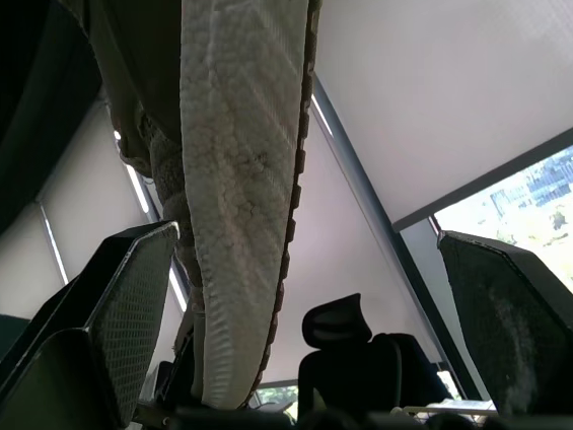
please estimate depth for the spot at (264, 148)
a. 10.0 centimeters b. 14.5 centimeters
a. 10.0 centimeters
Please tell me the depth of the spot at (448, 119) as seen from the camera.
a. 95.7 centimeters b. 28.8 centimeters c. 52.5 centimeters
a. 95.7 centimeters
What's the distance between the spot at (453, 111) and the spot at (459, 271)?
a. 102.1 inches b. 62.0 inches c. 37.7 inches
c. 37.7 inches
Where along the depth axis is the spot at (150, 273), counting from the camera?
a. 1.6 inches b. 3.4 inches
b. 3.4 inches
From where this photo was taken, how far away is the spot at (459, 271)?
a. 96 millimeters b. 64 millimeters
a. 96 millimeters
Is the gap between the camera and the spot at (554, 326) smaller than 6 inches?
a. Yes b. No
a. Yes
